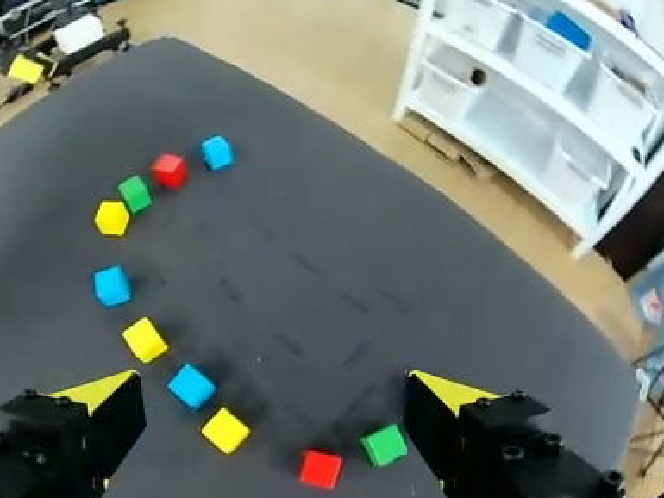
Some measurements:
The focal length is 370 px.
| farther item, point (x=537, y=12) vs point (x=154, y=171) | point (x=537, y=12) |
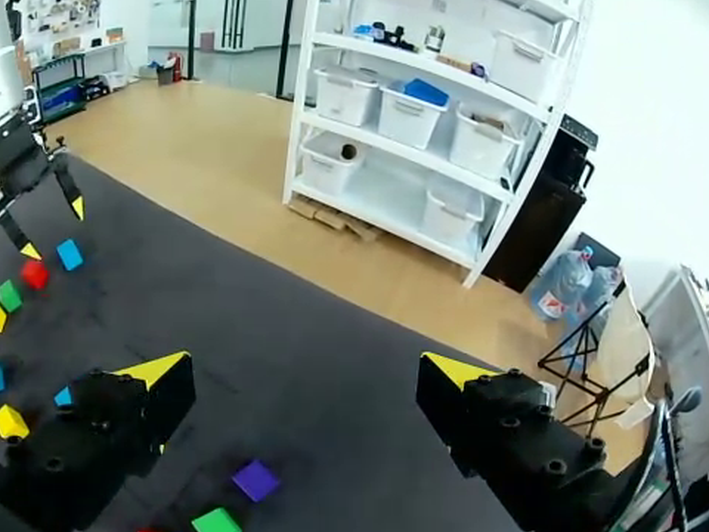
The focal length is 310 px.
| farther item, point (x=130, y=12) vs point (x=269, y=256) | point (x=130, y=12) |
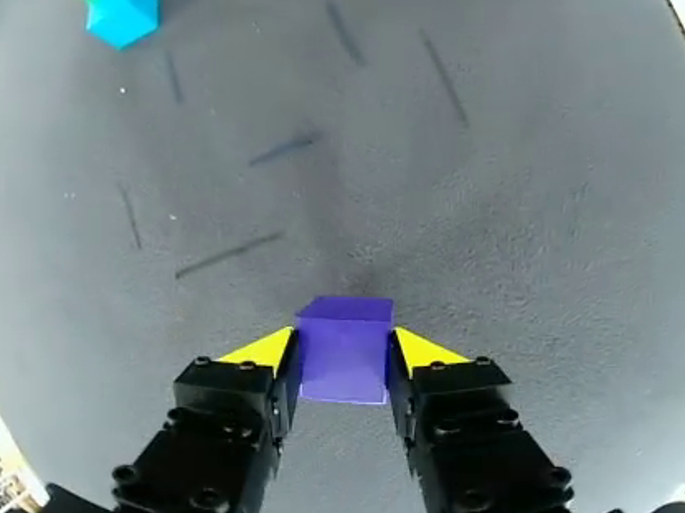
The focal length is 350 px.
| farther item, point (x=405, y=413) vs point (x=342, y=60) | point (x=342, y=60) |
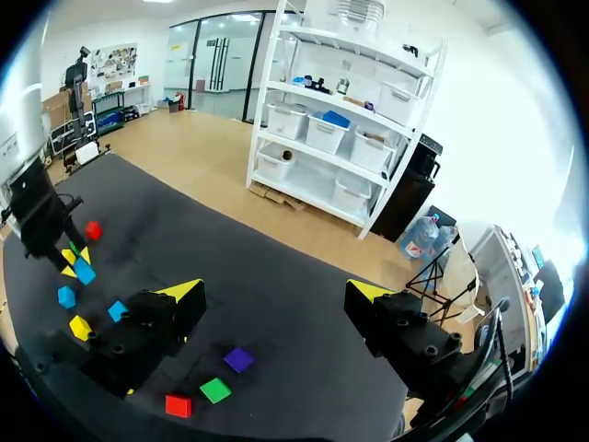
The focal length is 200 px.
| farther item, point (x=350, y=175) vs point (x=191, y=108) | point (x=191, y=108) |
